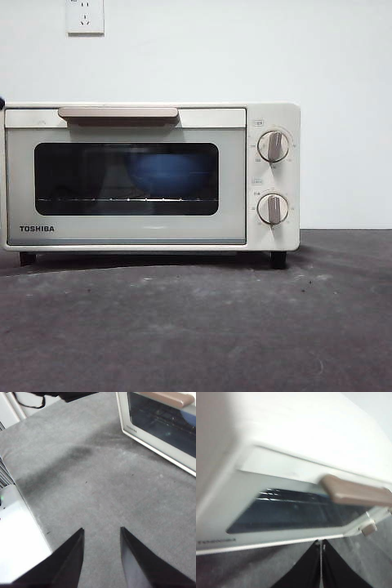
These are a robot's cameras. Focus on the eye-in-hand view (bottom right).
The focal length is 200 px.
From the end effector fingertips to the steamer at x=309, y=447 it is 7.6 centimetres.
